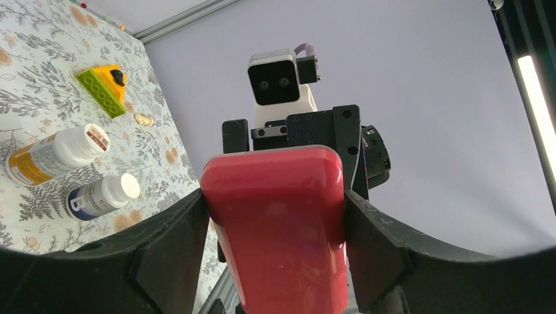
<question>Do you know how wide the white pill bottle at pixel (64, 152) is in cm?</question>
<answer>4.7 cm.</answer>
<question>What's the depth of the green toy brick in this frame in cm?</question>
<answer>51.2 cm.</answer>
<question>What's the spatial distance between the white pill bottle at pixel (64, 152) and the long bright light strip at pixel (537, 101) in cm?</question>
<answer>260.5 cm.</answer>
<question>Range to the long bright light strip in cm?</question>
<answer>191.5 cm.</answer>
<question>what is distance of the white pill bottle at pixel (64, 152) to the camera
Use cm.</question>
<answer>32.4 cm.</answer>
